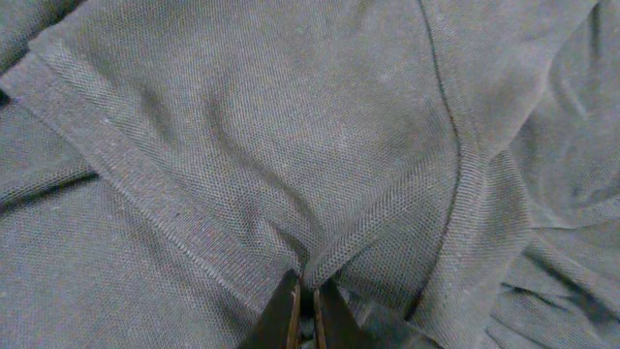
Of the surface at column 86, row 291 and the surface at column 597, row 201, the lower depth value goes to the surface at column 86, row 291.
The surface at column 216, row 117 sits 11.3 cm from the camera.
The segment joining the surface at column 545, row 237 and the surface at column 216, row 117 has a length of 13.5 cm.
The surface at column 286, row 169 lies at roughly 11.0 cm from the camera.
The surface at column 441, row 239 appears at a camera distance of 10.9 cm.
From where the picture was taken, the surface at column 250, row 192 is about 10.5 cm away.
